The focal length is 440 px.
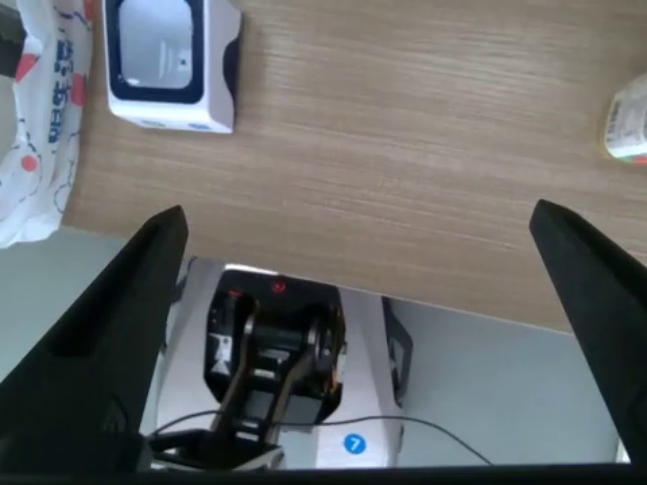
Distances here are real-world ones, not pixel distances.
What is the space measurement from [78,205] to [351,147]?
269 mm

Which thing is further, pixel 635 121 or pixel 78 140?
pixel 78 140

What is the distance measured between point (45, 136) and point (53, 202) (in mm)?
65

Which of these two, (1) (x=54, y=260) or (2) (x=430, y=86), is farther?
(1) (x=54, y=260)

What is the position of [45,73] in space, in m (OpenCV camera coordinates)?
(-0.244, -0.148, 0.379)

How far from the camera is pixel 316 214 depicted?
0.377m

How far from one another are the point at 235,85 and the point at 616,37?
300mm

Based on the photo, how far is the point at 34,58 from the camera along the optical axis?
36.6 centimetres

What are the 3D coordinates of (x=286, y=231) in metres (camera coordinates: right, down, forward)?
(-0.033, -0.010, 0.383)

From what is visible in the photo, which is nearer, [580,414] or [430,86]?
[430,86]

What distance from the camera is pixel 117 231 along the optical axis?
414 millimetres

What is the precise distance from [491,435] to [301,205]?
1.041 m

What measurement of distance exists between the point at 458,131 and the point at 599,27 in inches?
4.89

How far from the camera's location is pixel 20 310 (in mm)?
1290

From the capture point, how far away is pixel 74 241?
124.9 centimetres

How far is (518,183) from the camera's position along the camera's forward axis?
345mm

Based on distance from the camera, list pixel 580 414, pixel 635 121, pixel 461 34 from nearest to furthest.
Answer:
pixel 635 121
pixel 461 34
pixel 580 414

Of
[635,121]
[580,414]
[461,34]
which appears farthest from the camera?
[580,414]

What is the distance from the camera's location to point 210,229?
0.396m

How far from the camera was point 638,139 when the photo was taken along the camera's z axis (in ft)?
0.911

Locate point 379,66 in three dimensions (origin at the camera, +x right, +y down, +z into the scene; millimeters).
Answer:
(46, -144, 357)

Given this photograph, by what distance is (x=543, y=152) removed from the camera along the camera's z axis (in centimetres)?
33.9

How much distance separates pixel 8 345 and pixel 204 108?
1.354 meters
